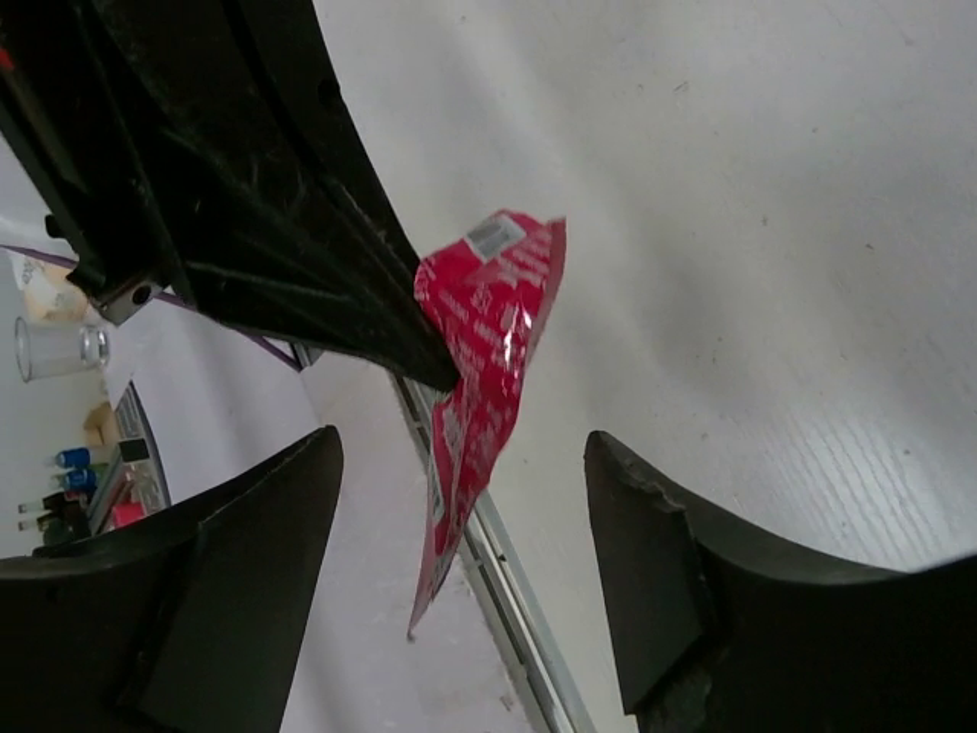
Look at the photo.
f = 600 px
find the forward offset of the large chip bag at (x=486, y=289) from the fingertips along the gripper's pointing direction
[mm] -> 11 mm
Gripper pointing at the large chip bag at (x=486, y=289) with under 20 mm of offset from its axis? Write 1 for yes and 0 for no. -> 0
